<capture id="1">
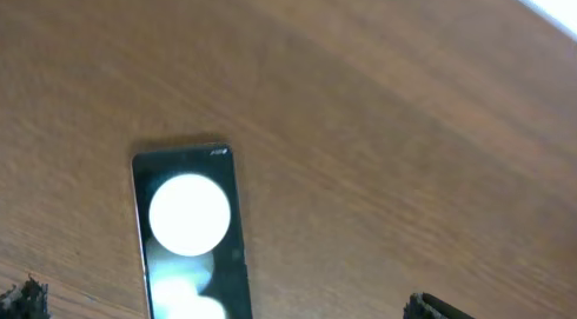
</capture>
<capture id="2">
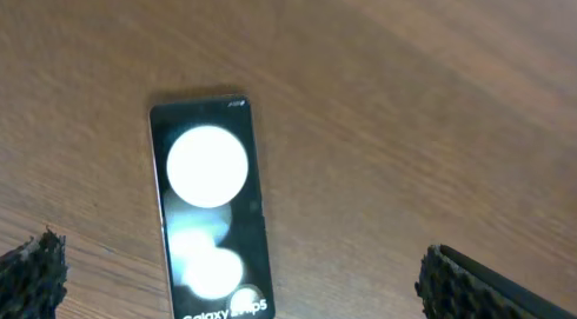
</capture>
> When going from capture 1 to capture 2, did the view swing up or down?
down
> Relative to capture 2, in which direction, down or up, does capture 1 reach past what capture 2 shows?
up
